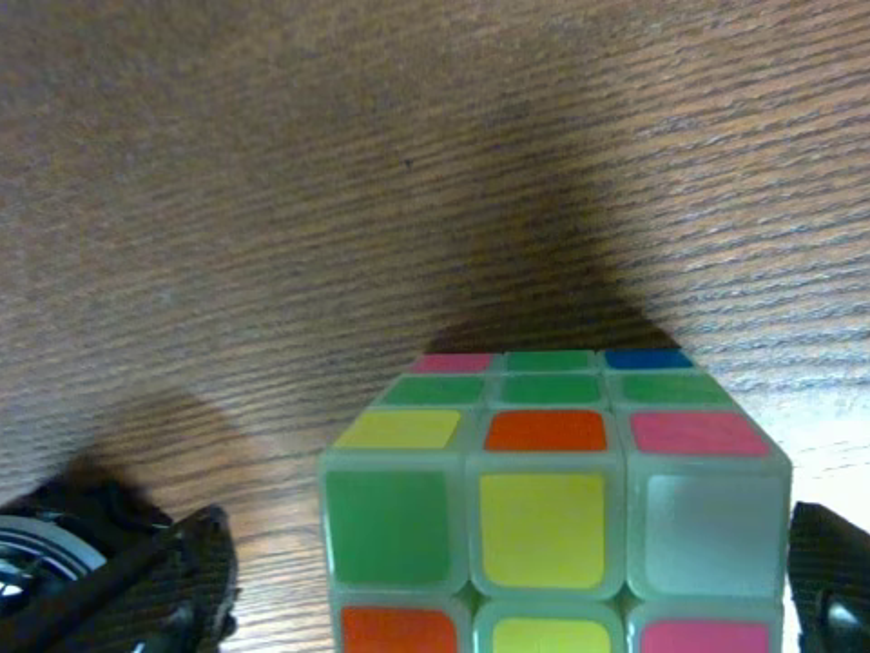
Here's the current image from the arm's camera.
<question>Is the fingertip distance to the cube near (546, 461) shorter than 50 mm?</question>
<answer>Yes.</answer>
